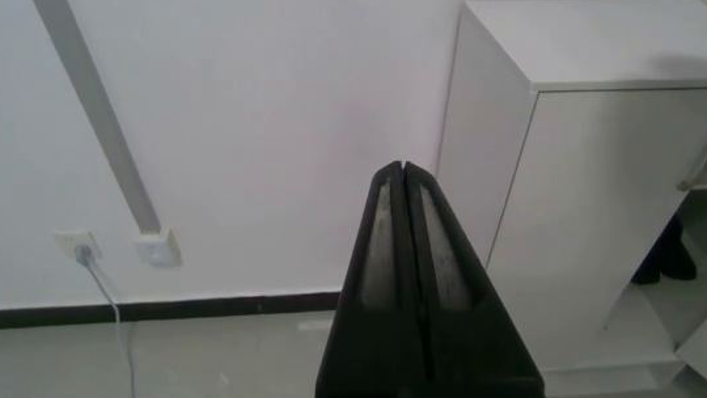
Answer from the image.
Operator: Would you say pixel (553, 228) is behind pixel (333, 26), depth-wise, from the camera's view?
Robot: no
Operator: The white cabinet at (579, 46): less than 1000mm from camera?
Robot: yes
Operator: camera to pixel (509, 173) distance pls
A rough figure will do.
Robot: around 455mm
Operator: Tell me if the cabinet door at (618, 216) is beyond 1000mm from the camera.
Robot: no
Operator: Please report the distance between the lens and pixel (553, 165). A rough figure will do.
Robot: around 442mm
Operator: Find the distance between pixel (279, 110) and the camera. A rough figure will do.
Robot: around 678mm
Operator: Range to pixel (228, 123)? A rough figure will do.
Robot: around 686mm
